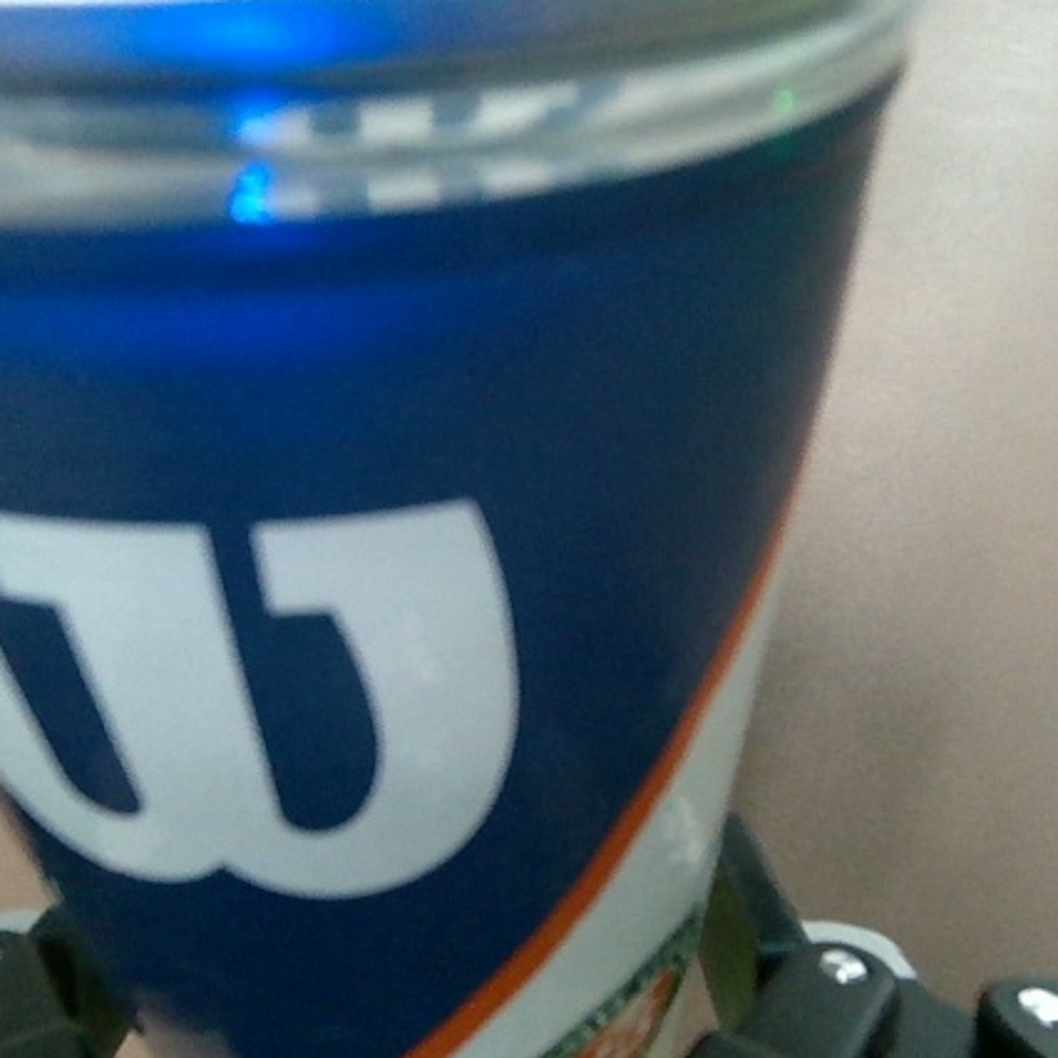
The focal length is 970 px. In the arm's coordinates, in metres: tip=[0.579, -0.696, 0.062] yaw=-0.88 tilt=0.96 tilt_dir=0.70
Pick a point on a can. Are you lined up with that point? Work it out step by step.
Can: at (299, 507)
Going straight down, the gripper lands at: (441, 878)
Offset right in the image ≈ -0.004 m
Offset up in the image ≈ -0.022 m (measured in the arm's xy plane; from this camera angle, the point appears above the landing spot)
Image right, in the arm's axes = (cos(yaw), sin(yaw)) = (cos(-0.88), sin(-0.88)) = (0.637, -0.771)
Image up, in the arm's axes = (-sin(yaw), cos(yaw)) = (0.771, 0.637)
Move = offset right * image right + offset up * image up = -0.004 * (0.637, -0.771) + (-0.022) * (0.771, 0.637) = (-0.020, -0.011) m
New position = tip + move = (0.579, -0.696) + (-0.020, -0.011) = (0.559, -0.707) m
Distance to move = sqrt((-0.020)^2 + (-0.011)^2) = 0.023 m
Lined up (within 0.02 m)? 0.023 >= 0.02, so no
